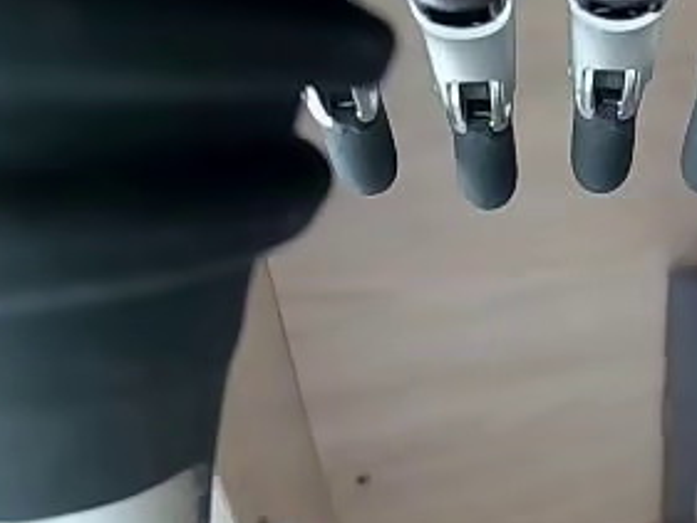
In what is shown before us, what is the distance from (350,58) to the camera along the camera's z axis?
0.233 feet

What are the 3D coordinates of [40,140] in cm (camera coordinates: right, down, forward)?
(-1.8, -0.7, 5.0)

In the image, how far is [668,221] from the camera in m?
0.63

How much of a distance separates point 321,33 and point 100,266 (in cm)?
2.5

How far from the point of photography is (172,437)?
63mm

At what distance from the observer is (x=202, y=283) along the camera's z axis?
2.40 inches

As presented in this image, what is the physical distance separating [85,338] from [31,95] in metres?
0.02

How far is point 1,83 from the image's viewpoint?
0.05 m

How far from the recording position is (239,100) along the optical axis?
0.06 metres

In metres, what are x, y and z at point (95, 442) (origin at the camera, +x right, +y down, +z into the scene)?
(-0.018, 0.013, 0.058)

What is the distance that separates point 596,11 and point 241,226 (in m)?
0.11

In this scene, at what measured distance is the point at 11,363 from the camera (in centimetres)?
5.3

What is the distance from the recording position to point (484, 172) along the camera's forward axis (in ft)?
0.62

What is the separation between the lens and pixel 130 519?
0.06 m

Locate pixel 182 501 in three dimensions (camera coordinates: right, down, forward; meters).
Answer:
(-0.014, 0.020, 0.066)
